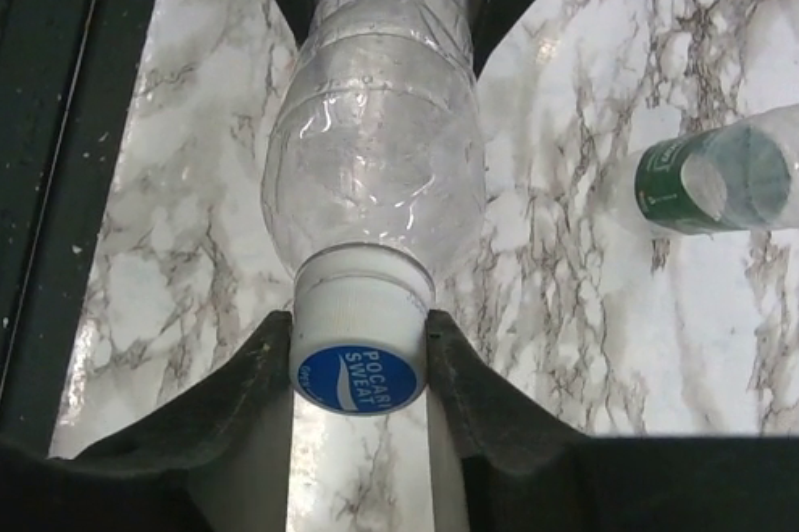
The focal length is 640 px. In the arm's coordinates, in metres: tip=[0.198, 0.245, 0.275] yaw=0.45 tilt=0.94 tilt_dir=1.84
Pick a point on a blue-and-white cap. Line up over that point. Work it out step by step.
Blue-and-white cap: pixel (359, 361)
Spot straight below the gripper: (362, 327)
Offset right in the image ≈ -0.005 m
Offset up in the image ≈ -0.005 m
Image right, in the arm's axes = (cos(yaw), sin(yaw)) = (cos(0.45), sin(0.45)) = (0.900, 0.435)
Image up, in the arm's axes = (-sin(yaw), cos(yaw)) = (-0.435, 0.900)
Move = offset right × image right + offset up × image up = -0.005 × (0.900, 0.435) + (-0.005) × (-0.435, 0.900) = (-0.002, -0.007) m
Goal = tip + move = (0.198, 0.245) + (-0.002, -0.007) = (0.196, 0.238) m
Distance to move = √((-0.002)² + (-0.007)²) = 0.007 m
Lined up before the move (within 0.02 m)? 0.007 < 0.02, so yes
